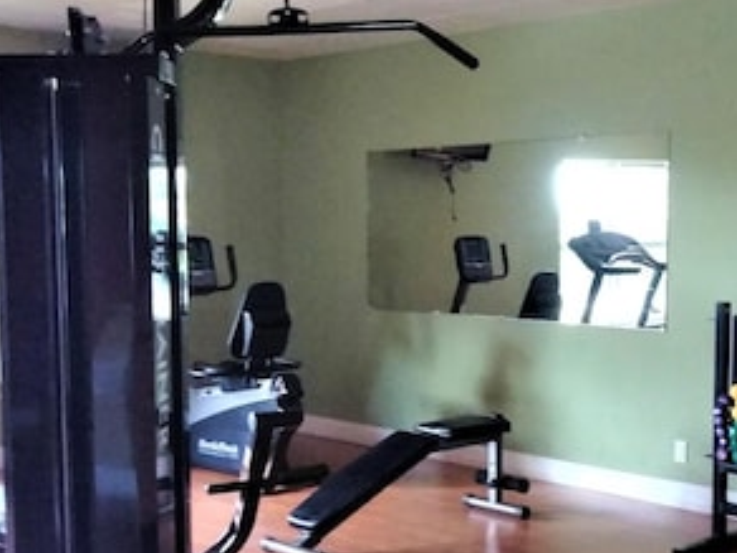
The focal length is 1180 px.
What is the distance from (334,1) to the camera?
18.8 ft

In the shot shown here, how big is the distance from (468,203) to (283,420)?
3011mm

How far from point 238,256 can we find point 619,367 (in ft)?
9.34

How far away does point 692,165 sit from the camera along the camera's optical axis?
545 cm

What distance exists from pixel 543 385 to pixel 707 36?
1949mm

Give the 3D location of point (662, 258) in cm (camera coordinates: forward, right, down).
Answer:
(559, 141, -9)

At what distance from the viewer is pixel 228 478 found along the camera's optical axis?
248 inches

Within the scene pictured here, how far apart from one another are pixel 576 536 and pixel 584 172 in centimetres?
194

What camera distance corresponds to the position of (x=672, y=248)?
5.54 metres

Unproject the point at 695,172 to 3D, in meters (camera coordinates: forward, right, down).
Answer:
(5.44, 1.53, -0.48)

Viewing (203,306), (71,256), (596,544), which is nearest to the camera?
(71,256)

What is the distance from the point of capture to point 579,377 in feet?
19.6

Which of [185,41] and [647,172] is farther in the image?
[647,172]

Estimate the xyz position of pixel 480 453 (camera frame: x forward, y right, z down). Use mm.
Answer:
(6537, 630, 990)

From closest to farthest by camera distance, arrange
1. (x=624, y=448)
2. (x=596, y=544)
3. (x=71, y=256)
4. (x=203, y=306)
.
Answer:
(x=71, y=256)
(x=596, y=544)
(x=624, y=448)
(x=203, y=306)

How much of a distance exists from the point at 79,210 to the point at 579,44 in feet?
13.1

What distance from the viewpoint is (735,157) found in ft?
17.3

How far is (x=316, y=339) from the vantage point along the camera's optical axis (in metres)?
7.61

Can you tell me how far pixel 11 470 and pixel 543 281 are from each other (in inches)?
161

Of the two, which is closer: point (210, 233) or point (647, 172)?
point (647, 172)

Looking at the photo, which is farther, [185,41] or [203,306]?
[203,306]

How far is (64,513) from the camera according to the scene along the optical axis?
8.15 ft

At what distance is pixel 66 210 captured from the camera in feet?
8.12
